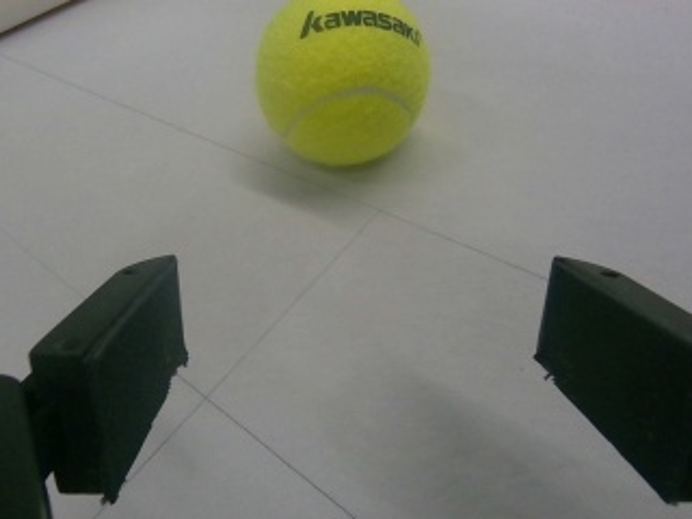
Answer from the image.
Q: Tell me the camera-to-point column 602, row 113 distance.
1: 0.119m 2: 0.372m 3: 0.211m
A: 3
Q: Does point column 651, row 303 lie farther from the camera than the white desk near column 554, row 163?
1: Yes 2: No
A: 2
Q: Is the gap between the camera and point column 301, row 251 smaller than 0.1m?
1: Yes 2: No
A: 2
